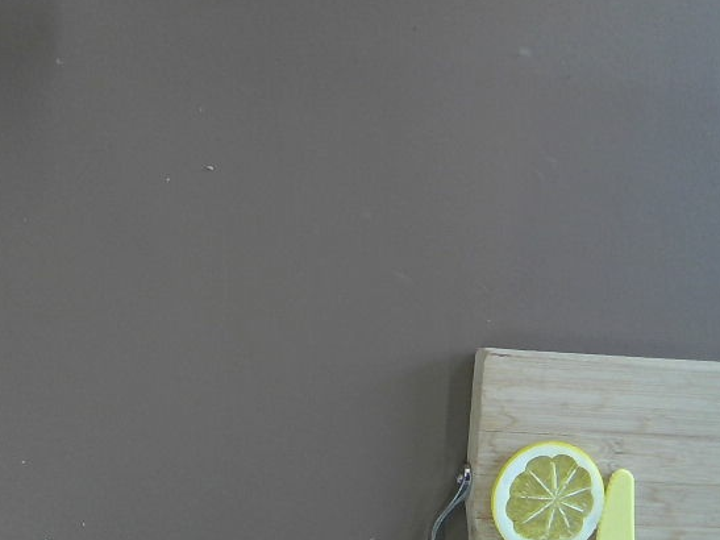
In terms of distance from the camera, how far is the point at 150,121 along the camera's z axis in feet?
1.013

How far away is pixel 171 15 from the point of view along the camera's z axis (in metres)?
0.311

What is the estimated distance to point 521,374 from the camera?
0.311 meters

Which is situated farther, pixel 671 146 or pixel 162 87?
pixel 671 146

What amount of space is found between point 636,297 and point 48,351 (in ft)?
1.014

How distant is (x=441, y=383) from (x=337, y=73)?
17.2cm

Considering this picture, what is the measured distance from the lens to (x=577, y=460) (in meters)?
0.309

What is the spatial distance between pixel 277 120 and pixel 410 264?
0.101 metres

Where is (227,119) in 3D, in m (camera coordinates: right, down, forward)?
(-0.068, -0.077, 0.313)

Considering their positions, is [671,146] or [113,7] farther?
[671,146]

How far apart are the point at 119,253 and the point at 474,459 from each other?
0.207 meters

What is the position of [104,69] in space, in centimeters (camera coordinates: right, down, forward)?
(-12.8, -10.1, 30.7)

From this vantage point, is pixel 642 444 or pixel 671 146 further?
pixel 671 146

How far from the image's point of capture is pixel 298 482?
31.4 cm

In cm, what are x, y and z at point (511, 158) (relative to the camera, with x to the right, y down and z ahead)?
(8.1, -5.9, 33.0)

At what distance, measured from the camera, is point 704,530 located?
1.052 feet

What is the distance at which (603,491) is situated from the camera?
0.311 metres

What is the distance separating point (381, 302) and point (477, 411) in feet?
0.243

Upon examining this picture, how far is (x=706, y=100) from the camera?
1.126 ft

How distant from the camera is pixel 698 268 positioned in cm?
34.1

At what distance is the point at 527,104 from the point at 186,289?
204 millimetres
